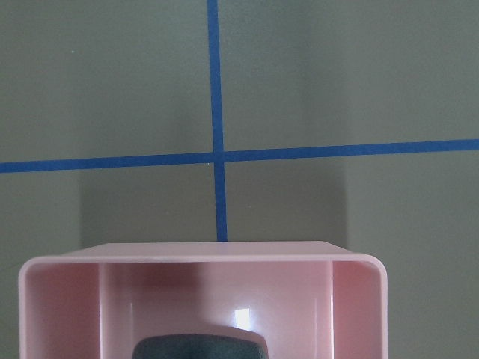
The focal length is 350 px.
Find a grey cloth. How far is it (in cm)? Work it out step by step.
Pixel: (180, 345)
Edge pixels: (135, 346), (260, 346)
Span in pixels = 260 - 135 = 125 px
True span ~ 12.0 cm
Distance from the camera = focal length * true span / span in pixels = 350 * 12.0 / 125 = 33.6 cm
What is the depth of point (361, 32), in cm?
33.2
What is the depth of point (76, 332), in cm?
29.5
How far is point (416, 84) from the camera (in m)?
0.33
